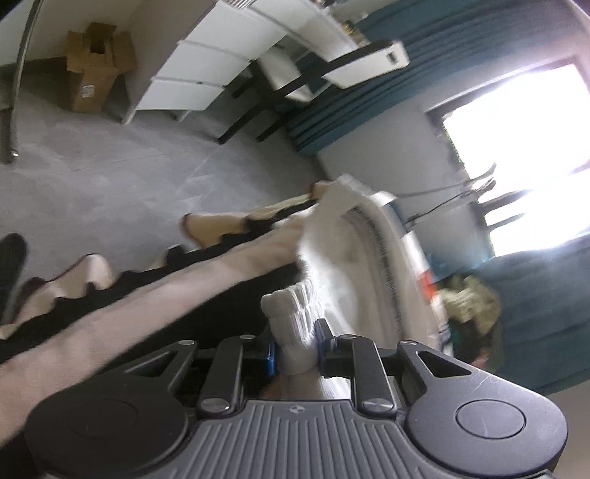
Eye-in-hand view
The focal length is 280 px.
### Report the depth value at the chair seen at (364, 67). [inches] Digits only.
39.8

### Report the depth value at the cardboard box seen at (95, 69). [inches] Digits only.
24.7

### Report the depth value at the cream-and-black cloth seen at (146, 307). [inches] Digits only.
7.1

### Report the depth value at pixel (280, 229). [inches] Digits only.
14.3

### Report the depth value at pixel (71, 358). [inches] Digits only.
4.8

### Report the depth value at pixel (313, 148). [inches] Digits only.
73.2

